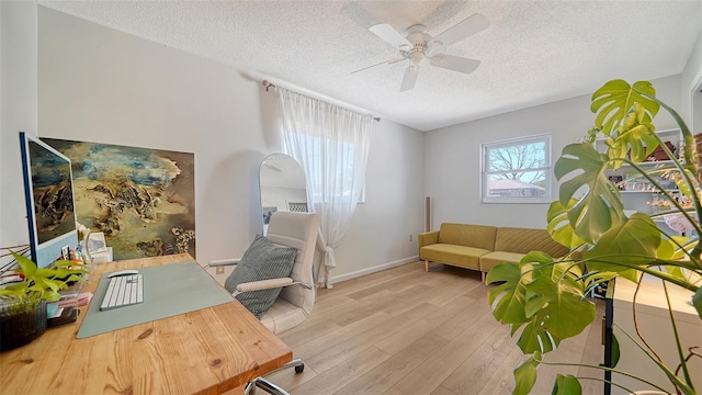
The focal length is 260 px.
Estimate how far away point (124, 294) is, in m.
1.063
